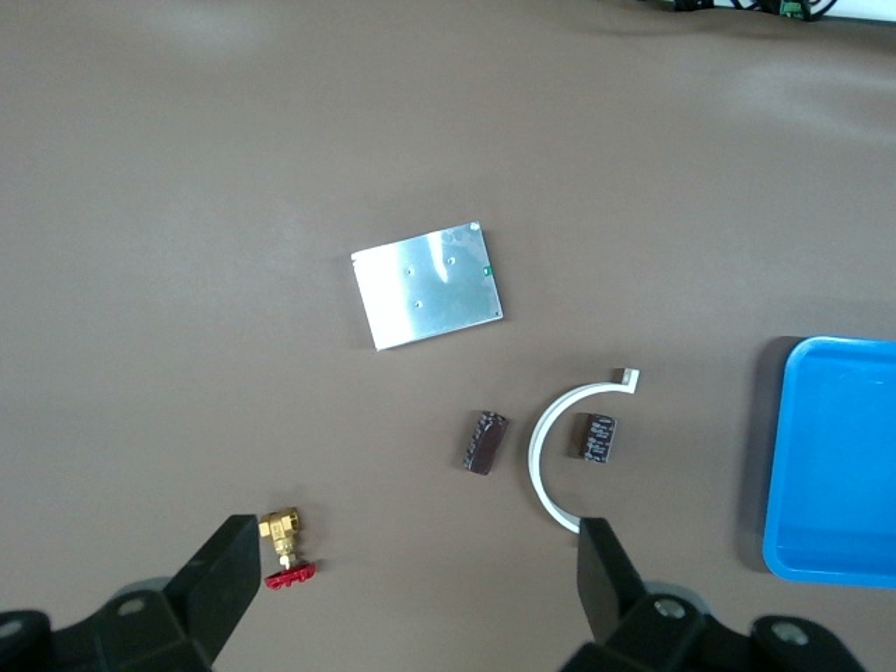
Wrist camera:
Q: If this photo were mirrored horizontally, would the dark brown electrolytic capacitor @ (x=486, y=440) appear to the right or left of the white curved strip?
A: right
Q: Hit the white curved strip sideways toward the nearest side edge of the frame. Which way is that, left or right?
A: right
